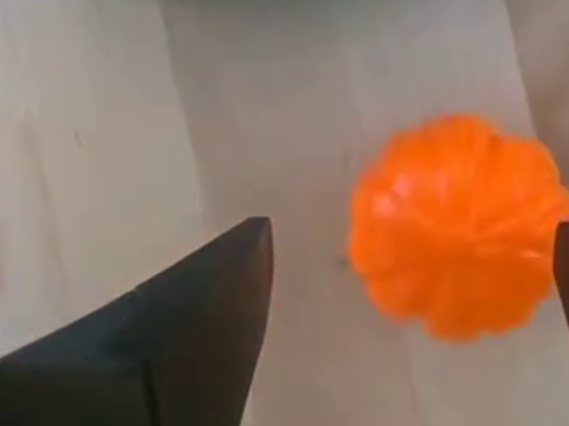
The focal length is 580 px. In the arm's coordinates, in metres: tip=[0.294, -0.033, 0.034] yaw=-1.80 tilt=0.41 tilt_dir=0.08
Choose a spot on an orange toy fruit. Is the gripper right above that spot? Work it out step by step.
Orange toy fruit: at (458, 222)
Going straight down, the gripper lands at: (419, 252)
Gap right in the image ≈ 0.009 m
Gap up in the image ≈ 0.007 m
Image right, in the arm's axes = (cos(yaw), sin(yaw)) = (cos(-1.80), sin(-1.80)) = (-0.227, -0.974)
Image up, in the arm's axes = (-sin(yaw), cos(yaw)) = (0.974, -0.227)
Move = gap right * image right + gap up * image up = 0.009 * (-0.227, -0.974) + 0.007 * (0.974, -0.227) = (0.005, -0.010) m
Target = tip + move = (0.294, -0.033) + (0.005, -0.010) = (0.299, -0.043) m
Length of the move = sqrt(0.005^2 + (-0.010)^2) = 0.011 m
Lined up (within 0.02 m)? 0.011 < 0.02, so yes
